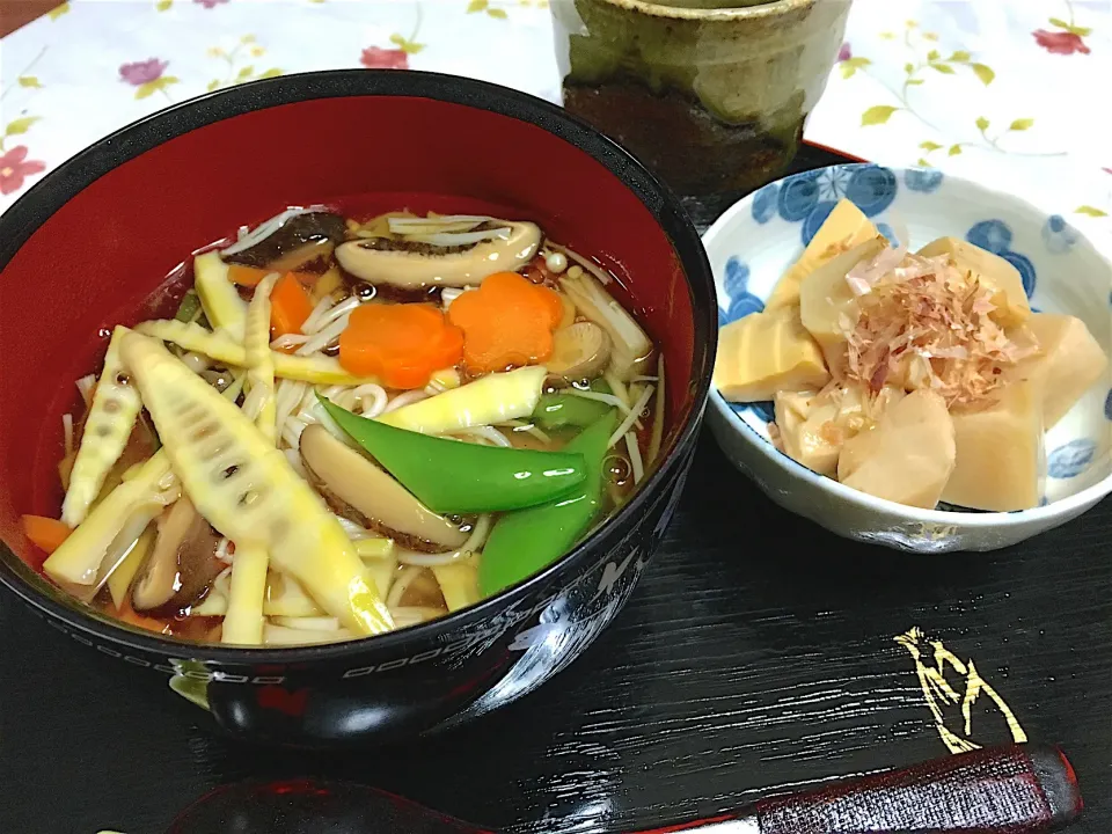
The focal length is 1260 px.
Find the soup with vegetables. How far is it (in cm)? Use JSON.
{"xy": [352, 430], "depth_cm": 23.7}
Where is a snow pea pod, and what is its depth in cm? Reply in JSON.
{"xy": [463, 467], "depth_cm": 22.9}
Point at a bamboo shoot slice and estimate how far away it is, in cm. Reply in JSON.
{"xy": [250, 487], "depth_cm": 22.7}
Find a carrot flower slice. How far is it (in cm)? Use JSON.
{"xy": [399, 343], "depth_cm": 25.5}
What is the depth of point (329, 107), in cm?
26.0
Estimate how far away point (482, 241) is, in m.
0.276
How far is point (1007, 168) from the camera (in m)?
0.350
